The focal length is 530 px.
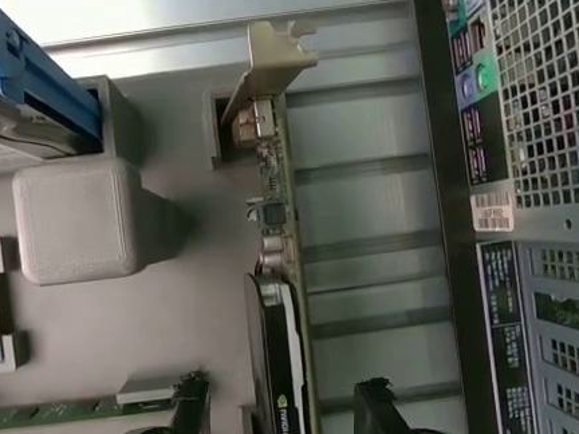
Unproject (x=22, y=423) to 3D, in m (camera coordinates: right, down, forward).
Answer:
(-0.121, 0.094, 0.225)

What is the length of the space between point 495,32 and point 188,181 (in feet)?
0.496

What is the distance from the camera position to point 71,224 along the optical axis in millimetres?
120

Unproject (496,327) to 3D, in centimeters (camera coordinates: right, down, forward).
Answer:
(10.0, 5.4, 26.0)

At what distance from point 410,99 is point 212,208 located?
115 mm

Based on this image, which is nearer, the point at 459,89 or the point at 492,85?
the point at 492,85

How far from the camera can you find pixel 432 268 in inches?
10.81

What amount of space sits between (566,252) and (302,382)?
0.123 metres

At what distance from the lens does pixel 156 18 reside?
10.57 inches

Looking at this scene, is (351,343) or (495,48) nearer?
(495,48)

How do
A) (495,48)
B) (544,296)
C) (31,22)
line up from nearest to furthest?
(495,48) < (544,296) < (31,22)

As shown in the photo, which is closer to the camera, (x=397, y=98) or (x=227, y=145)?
(x=227, y=145)

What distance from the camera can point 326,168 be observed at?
0.273 m

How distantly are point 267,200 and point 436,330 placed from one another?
0.127m

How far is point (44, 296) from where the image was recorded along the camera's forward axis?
253 millimetres

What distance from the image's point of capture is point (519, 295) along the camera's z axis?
0.261 metres

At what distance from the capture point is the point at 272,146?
0.194m

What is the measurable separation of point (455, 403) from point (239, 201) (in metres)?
0.152

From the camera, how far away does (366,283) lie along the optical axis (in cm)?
27.3

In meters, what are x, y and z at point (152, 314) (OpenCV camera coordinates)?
(-0.069, 0.049, 0.259)

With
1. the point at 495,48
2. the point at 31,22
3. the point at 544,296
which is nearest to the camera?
the point at 495,48

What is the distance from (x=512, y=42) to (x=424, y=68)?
0.055m

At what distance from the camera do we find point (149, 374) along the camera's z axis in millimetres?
258
